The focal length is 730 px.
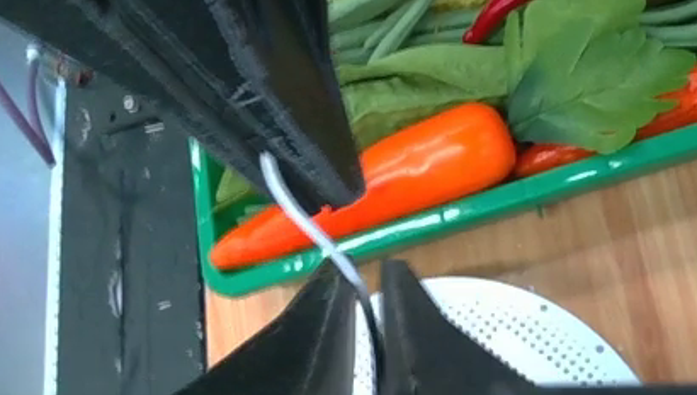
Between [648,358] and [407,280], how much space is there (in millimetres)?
290

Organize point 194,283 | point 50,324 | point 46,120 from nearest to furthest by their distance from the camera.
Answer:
point 194,283 → point 50,324 → point 46,120

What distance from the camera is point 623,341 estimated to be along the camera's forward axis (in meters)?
0.375

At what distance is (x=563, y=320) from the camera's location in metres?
0.326

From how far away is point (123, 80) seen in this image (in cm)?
11.3

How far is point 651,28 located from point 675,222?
0.102 metres

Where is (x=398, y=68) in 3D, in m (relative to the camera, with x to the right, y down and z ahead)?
(0.027, -0.067, 0.382)

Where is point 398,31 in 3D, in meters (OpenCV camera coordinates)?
(0.029, -0.093, 0.407)

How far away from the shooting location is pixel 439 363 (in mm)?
88

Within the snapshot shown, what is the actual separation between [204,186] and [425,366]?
36.1 centimetres

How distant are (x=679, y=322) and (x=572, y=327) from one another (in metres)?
0.081

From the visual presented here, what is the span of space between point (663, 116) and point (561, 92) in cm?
5.0

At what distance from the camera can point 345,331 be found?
104 mm

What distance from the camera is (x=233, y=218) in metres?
0.436

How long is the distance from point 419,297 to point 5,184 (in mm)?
552

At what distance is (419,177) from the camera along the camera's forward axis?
36.3 cm

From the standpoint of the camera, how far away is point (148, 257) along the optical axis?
0.508 m

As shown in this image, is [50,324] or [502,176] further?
[50,324]

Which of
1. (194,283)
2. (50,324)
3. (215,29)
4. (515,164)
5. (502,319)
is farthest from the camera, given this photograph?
(50,324)

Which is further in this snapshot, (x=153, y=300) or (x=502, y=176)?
(x=153, y=300)

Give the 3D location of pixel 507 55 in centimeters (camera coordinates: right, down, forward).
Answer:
(8.1, -7.2, 36.7)

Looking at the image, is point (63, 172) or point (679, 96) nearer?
point (679, 96)

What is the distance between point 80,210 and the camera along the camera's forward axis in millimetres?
545
